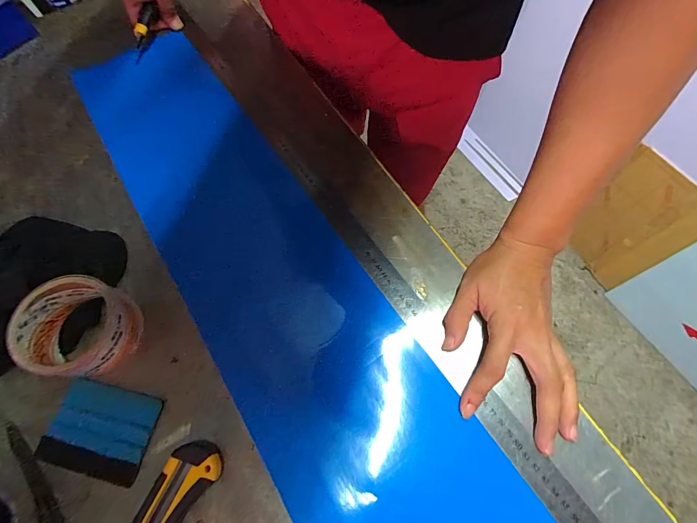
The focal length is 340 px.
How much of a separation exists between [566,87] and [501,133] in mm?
1058

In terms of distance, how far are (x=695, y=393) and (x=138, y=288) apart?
135.7cm

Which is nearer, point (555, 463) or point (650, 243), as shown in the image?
point (555, 463)

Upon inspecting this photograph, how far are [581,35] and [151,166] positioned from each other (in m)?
0.491

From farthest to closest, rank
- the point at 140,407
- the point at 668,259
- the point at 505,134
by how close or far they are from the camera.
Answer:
1. the point at 505,134
2. the point at 668,259
3. the point at 140,407

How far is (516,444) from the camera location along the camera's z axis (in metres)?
0.287

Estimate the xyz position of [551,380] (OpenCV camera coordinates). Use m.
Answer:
(0.173, 0.101, 0.290)

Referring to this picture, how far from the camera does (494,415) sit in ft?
0.977

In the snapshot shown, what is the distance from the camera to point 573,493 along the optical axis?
0.271 meters

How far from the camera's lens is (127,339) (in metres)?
0.338

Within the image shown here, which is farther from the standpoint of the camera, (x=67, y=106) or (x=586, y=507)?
(x=67, y=106)

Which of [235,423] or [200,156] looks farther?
[200,156]

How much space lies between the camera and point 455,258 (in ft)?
1.197

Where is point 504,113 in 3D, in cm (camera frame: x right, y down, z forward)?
(56.0, -52.9, 122.1)

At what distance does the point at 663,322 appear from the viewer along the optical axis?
95.6 centimetres

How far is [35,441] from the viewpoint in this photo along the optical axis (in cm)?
32.2

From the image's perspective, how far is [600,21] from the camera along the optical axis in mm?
254

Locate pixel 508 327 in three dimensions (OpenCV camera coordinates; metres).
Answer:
(0.141, 0.058, 0.300)

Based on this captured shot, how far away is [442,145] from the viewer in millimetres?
549

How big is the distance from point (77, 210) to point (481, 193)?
1.213 metres

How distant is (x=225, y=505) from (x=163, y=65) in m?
0.586

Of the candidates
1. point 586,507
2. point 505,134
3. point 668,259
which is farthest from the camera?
point 505,134

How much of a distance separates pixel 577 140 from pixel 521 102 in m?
1.127
